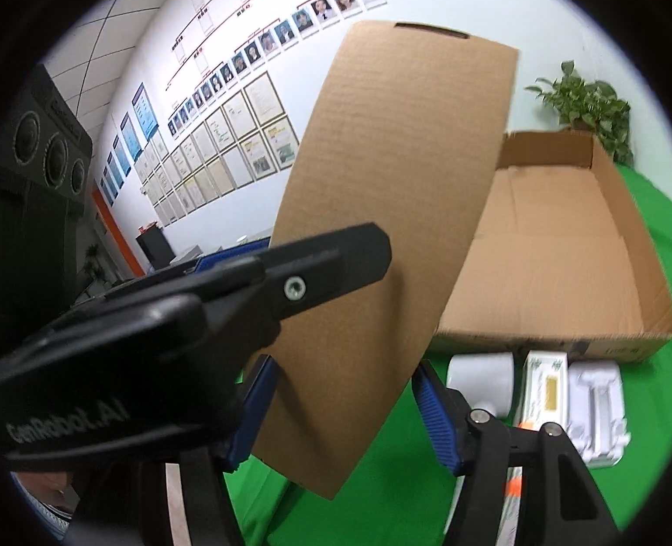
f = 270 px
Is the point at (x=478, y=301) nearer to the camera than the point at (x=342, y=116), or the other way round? The point at (x=342, y=116)
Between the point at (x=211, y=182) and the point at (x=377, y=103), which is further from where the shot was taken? The point at (x=211, y=182)
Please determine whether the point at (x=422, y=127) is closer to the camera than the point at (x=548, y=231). Yes
